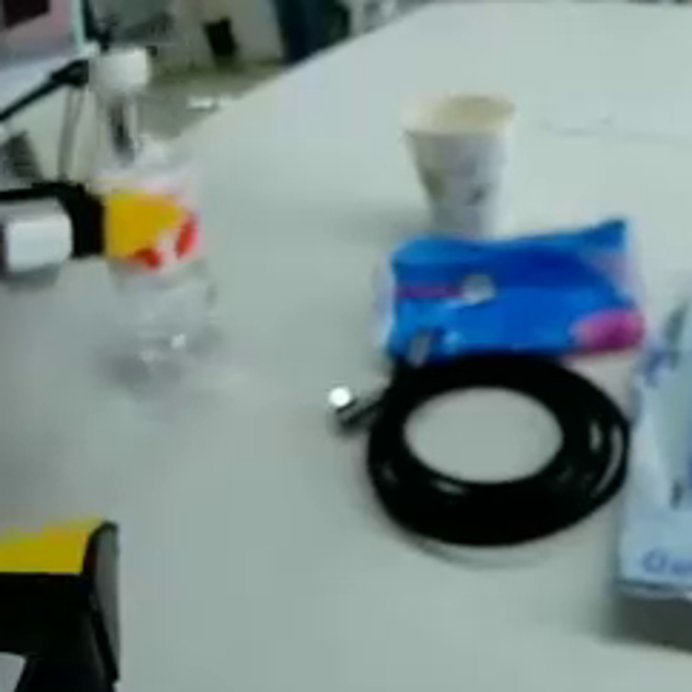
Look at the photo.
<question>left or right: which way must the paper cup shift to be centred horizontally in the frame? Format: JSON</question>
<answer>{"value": "left"}</answer>
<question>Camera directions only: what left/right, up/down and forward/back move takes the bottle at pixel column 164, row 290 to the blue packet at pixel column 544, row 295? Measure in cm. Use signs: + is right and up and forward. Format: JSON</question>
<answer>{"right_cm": 19.9, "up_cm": -0.3, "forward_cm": 2.0}</answer>
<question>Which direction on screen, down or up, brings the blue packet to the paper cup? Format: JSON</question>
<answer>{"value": "up"}</answer>
